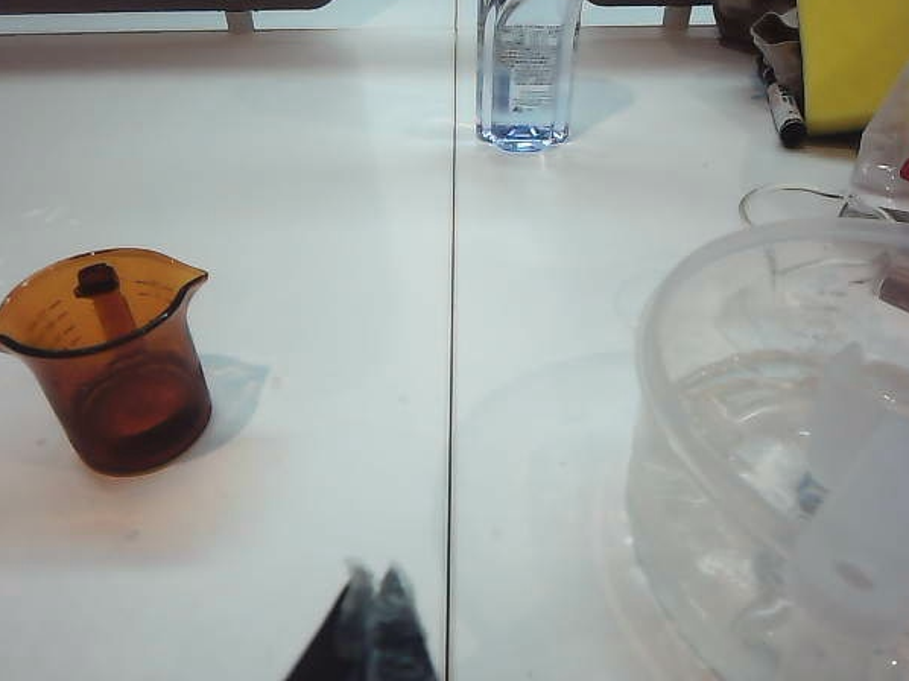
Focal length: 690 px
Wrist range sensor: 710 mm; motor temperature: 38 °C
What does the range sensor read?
710 mm
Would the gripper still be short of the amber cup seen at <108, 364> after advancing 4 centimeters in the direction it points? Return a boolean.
true
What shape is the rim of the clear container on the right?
Round
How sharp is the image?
The image is a little soft and grainy, but the main objects are clear.
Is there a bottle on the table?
Yes, a clear bottle stands near the back of the table.
